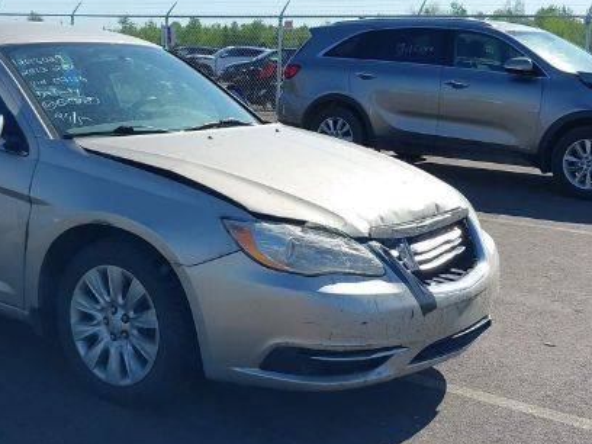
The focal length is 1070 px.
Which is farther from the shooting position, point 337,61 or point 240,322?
point 337,61

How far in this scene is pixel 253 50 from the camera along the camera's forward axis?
90.8 feet

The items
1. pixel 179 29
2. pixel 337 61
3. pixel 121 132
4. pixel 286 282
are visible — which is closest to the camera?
pixel 286 282

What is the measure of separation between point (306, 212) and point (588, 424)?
1553mm

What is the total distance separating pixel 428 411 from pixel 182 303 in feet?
4.06

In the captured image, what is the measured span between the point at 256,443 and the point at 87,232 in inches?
47.3

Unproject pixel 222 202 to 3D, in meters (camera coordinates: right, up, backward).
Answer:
(-0.30, 0.08, -4.40)

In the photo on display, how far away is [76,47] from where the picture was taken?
18.6 ft

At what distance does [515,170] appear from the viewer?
13.3m

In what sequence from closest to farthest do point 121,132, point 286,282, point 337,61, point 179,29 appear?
point 286,282, point 121,132, point 337,61, point 179,29

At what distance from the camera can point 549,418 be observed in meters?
4.82

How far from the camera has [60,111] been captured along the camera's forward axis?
5137 millimetres

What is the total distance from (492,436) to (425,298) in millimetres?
656

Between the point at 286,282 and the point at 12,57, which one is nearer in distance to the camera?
the point at 286,282

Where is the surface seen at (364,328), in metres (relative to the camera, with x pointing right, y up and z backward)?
(0.27, -0.42, -4.29)

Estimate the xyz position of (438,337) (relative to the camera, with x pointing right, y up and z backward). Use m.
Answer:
(0.60, -0.49, -4.59)

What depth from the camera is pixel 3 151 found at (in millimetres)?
4973

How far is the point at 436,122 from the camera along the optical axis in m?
11.7

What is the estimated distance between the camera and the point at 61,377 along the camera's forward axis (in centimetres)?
498

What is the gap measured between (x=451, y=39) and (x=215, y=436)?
26.7 ft

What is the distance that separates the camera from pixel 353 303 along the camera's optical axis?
14.0ft

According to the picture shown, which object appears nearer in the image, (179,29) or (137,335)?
(137,335)

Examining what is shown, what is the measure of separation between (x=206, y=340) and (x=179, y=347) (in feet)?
0.44
